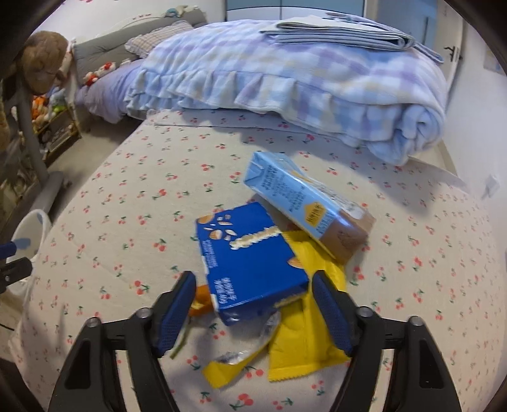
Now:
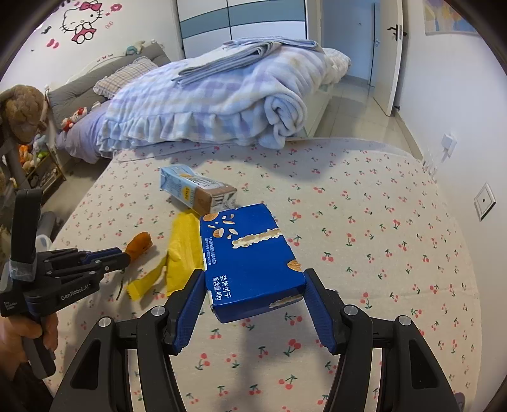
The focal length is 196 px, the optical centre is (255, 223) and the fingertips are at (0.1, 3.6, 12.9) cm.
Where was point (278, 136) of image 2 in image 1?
[406, 154]
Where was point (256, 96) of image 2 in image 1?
[405, 98]
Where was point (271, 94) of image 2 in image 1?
[423, 105]
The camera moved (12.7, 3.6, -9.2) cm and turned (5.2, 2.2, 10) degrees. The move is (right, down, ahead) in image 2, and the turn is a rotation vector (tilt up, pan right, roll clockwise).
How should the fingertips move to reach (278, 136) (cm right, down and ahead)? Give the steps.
Same point in image 1: (406, 154)
Lens distortion: too large to triangulate
Depth by eye ≈ 28.7 cm
Right of the camera ≈ 3.7 cm
Down from the camera ≈ -13.8 cm
Offset = (right, down, depth) − fingertips = (3.7, -13.8, 28.7) − (0.1, 3.6, 12.9) = (3.6, -17.4, 15.8) cm
Between the fingers? no
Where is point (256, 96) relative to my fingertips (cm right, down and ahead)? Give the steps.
Same point in image 1: (405, 98)
Lens distortion: too large to triangulate
Depth by eye ≈ 23.7 cm
Right of the camera ≈ 0.2 cm
Down from the camera ≈ -18.0 cm
Offset = (right, down, depth) − fingertips = (0.2, -18.0, 23.7) − (0.1, 3.6, 12.9) = (0.1, -21.6, 10.8) cm
Between the fingers? no
